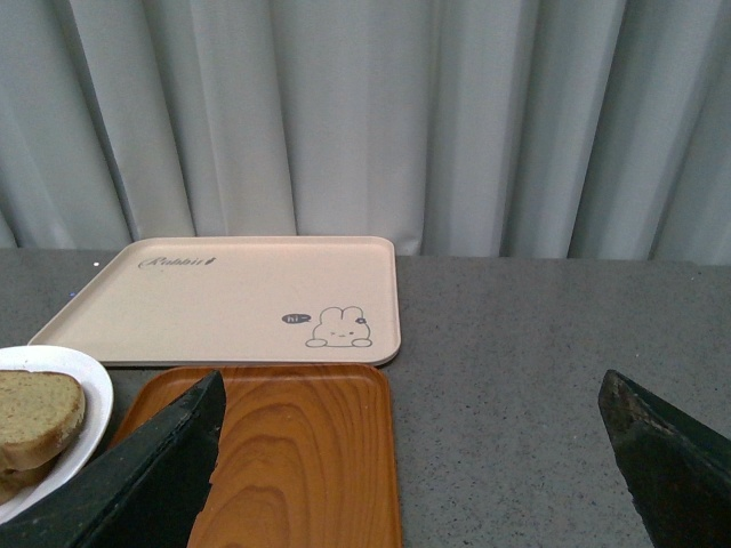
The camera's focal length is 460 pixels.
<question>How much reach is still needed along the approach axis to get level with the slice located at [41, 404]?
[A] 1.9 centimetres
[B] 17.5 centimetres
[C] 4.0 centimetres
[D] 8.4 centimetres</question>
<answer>B</answer>
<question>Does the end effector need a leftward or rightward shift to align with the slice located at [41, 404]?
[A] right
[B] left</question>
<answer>B</answer>
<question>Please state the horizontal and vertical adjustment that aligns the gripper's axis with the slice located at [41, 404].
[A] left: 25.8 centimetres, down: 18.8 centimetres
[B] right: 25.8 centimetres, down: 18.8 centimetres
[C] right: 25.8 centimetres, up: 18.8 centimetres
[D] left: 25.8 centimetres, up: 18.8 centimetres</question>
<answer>A</answer>
